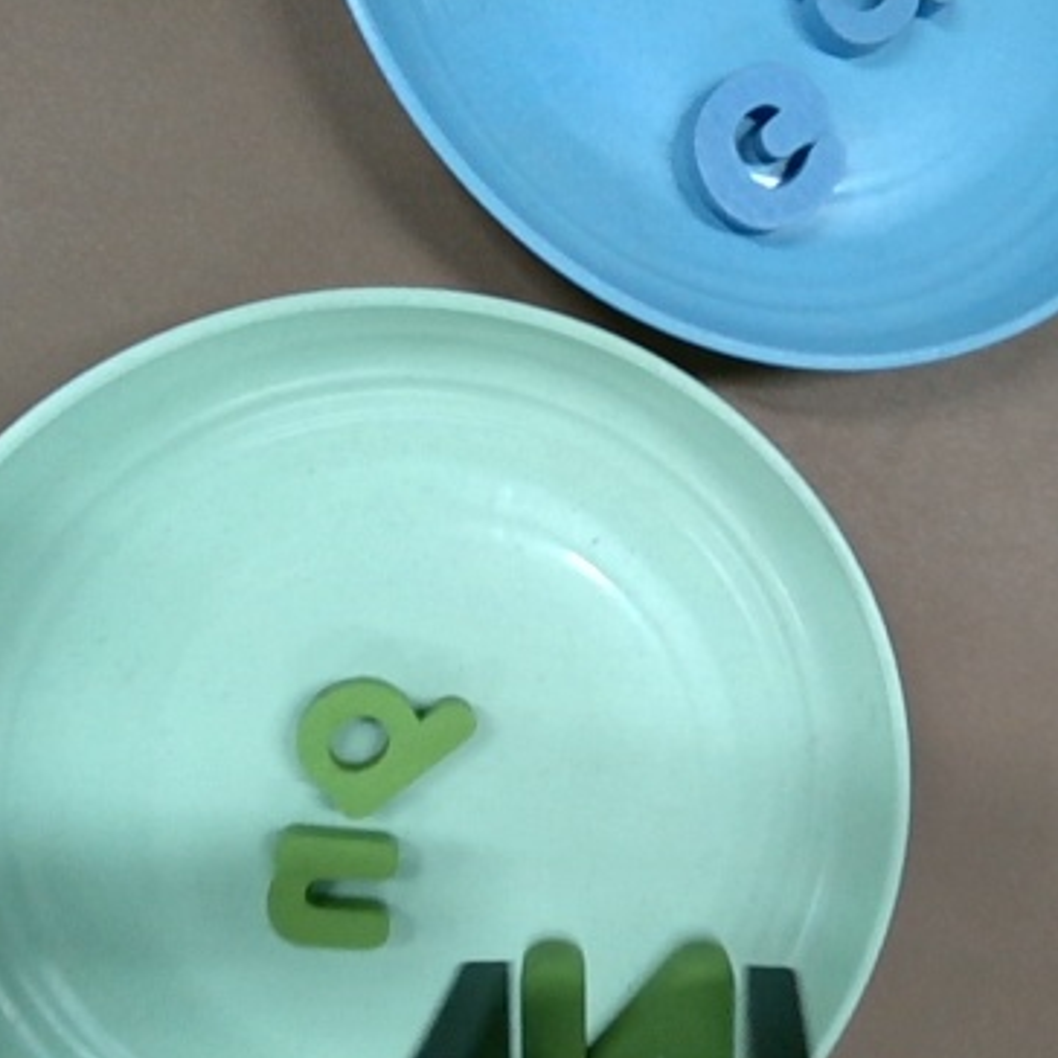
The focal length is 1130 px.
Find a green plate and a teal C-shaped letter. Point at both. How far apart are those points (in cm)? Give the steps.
Green plate: at (428, 492), depth ≈ 22.5 cm
Teal C-shaped letter: at (768, 152), depth ≈ 22.9 cm
Gap across the image ≈ 9.8 cm
Depth gap = 22.9 - 22.5 = 0.4 cm
Straight-line distance = sqrt(gap across the image^2 + depth gap^2) = sqrt(9.8^2 + 0.4^2) = 9.8 cm
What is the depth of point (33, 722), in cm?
20.8
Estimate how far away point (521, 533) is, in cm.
23.1
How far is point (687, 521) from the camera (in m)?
0.237
